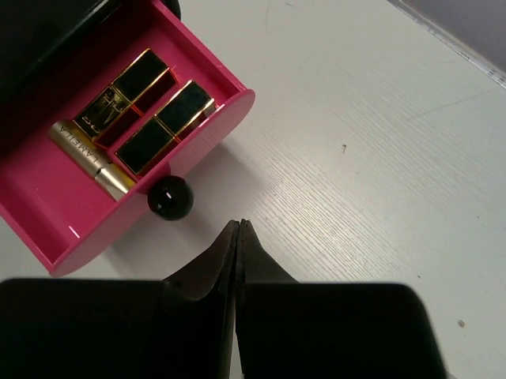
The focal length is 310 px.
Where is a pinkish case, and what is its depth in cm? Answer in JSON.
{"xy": [62, 215], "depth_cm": 21.9}
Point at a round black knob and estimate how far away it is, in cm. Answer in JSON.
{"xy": [169, 197], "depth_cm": 19.6}
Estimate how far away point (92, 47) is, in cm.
22.4
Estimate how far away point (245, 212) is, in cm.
33.9
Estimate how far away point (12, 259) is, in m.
0.361
